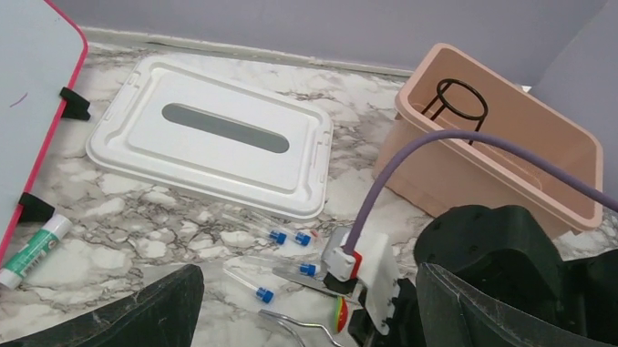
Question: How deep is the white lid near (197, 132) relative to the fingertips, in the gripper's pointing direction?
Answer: That'd be 13.4 in.

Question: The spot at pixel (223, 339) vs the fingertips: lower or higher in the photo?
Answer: In the photo, the spot at pixel (223, 339) appears lower than the fingertips.

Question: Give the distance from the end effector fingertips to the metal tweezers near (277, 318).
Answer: approx 11.7 in

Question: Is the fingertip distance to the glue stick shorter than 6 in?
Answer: No

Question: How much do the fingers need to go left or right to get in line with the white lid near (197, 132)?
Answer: Close to 6.4 in to the left.

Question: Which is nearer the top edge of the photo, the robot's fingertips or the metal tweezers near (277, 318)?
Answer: The robot's fingertips are nearer the top of the photo than the metal tweezers near (277, 318).

